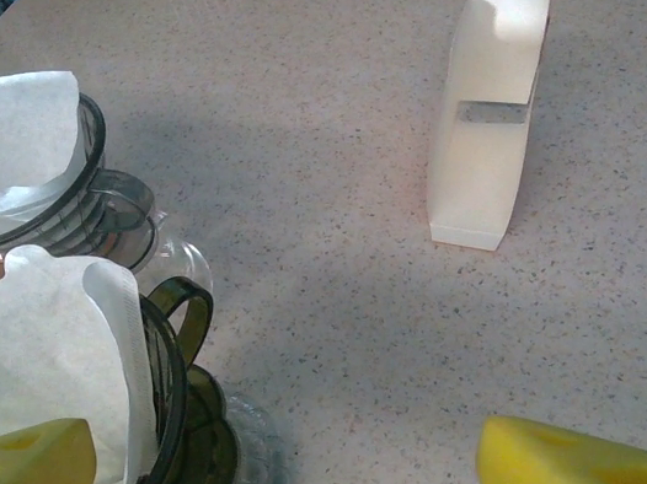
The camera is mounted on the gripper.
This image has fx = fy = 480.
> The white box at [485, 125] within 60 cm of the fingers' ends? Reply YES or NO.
YES
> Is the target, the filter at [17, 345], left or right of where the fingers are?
Left
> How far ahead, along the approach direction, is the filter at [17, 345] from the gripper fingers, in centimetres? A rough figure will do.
8 cm
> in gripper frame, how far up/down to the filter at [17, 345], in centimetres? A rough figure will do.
4 cm down
